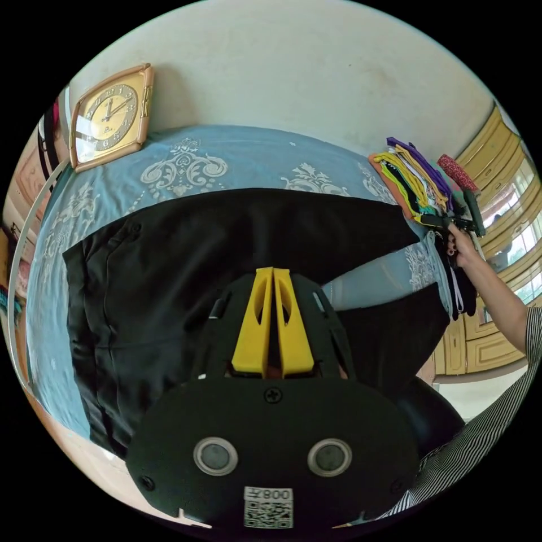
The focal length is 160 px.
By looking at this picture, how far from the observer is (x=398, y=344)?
34.4 cm

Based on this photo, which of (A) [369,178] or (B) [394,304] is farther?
(A) [369,178]

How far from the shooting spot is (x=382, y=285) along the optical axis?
41.1 cm

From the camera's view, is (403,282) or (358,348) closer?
(358,348)

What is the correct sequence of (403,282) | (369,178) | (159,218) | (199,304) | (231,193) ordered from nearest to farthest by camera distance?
(199,304), (159,218), (231,193), (403,282), (369,178)

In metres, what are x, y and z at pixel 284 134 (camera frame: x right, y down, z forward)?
(0.059, -0.703, 0.606)

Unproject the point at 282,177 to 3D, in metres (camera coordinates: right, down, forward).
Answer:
(0.030, -0.325, 0.470)

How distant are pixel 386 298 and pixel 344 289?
162 millimetres

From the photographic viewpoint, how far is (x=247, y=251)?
325 mm

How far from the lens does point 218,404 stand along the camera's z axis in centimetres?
4.4

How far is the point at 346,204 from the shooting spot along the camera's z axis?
1.590 feet

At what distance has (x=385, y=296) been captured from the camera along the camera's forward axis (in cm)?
40.0

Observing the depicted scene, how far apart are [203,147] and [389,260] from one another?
0.791m

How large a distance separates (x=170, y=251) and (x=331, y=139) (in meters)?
1.043

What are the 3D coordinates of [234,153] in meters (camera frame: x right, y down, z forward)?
(-0.141, -0.438, 0.463)

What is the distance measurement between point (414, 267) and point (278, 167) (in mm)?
663

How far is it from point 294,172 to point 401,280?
53.6 centimetres

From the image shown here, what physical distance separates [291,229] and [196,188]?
0.292 metres

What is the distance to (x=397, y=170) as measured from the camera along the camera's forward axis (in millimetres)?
610

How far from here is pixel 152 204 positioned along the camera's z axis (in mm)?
328

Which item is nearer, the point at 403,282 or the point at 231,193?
the point at 231,193

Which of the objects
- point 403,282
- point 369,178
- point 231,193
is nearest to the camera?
point 231,193

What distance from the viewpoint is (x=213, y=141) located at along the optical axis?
0.470m
